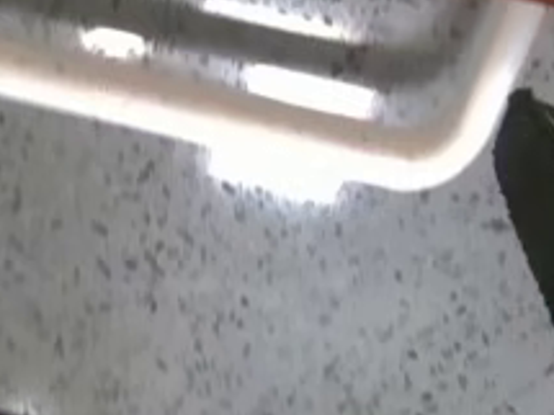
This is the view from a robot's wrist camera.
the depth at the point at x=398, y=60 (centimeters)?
About 20.5 cm from the camera.

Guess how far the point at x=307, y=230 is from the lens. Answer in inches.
I'd estimate 9.0 in.

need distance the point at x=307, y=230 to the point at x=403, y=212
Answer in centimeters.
Looks like 2.5 cm.

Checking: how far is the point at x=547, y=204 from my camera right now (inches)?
Roughly 4.7 in.

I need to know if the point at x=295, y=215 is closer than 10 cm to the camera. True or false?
False

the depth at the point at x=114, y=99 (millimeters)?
178 mm from the camera.

